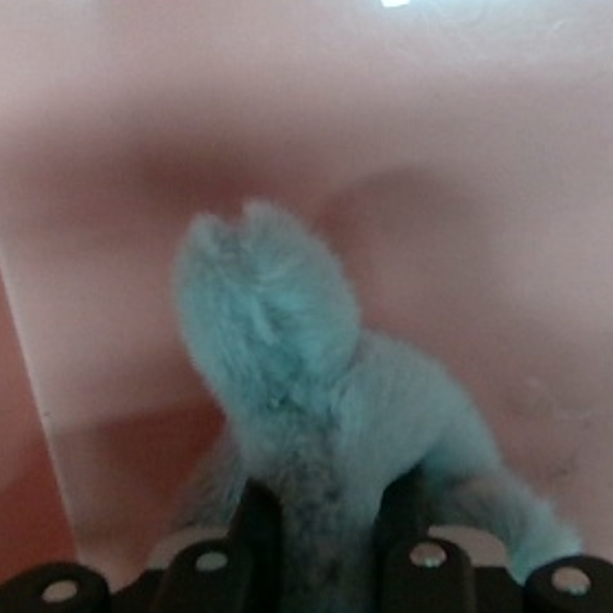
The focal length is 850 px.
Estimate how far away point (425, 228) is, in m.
0.178
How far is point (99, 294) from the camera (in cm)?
18.4
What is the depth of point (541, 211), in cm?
17.6
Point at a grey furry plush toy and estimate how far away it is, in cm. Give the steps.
Location: (333, 408)
Edges: (186, 524), (427, 357)
Span in pixels = sqrt((427 - 186)^2 + (524 - 357)^2) = 293 px
Real span: about 5.0 cm
Depth = focal length * real span / span in pixels = 850 * 5.0 / 293 = 14.5 cm
